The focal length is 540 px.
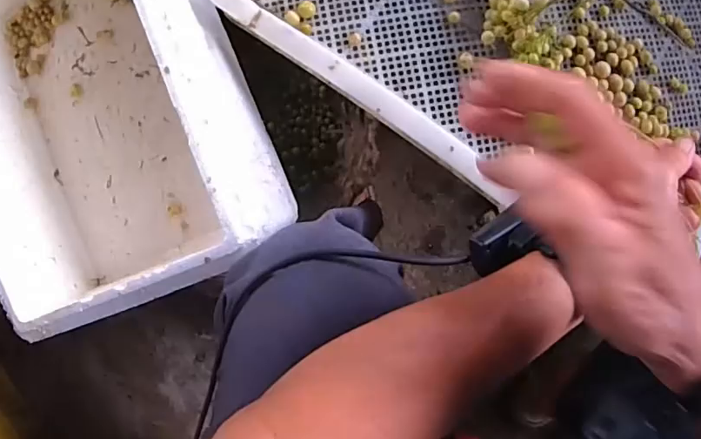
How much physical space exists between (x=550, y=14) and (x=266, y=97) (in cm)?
43.7

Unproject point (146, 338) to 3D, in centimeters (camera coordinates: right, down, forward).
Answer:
(-35.1, 21.1, 86.6)

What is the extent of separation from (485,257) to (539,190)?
0.489 feet

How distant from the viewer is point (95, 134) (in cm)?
60.4

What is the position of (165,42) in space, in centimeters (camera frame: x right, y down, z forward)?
(-15.5, -15.0, 41.6)

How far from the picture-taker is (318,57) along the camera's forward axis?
1.615 feet

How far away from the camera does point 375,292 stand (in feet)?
1.13

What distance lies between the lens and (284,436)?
0.869ft

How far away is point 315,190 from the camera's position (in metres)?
0.79

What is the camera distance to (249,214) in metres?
0.45

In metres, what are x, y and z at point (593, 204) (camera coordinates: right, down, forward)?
(0.095, -0.005, 0.194)

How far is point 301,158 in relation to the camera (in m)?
0.78

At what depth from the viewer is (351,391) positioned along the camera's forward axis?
0.914ft

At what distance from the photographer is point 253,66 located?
793mm
